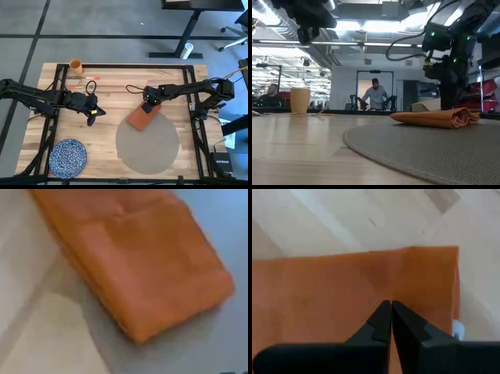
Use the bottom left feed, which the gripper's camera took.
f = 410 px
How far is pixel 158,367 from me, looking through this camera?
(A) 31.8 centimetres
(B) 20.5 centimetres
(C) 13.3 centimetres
(A)
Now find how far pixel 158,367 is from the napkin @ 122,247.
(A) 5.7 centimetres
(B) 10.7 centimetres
(B)
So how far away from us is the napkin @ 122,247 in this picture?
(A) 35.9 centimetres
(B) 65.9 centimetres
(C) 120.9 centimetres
(A)
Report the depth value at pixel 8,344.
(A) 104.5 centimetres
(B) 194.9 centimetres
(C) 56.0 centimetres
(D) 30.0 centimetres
(D)
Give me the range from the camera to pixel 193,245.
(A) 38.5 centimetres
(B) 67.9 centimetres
(A)
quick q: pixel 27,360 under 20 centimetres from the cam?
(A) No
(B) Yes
(A)
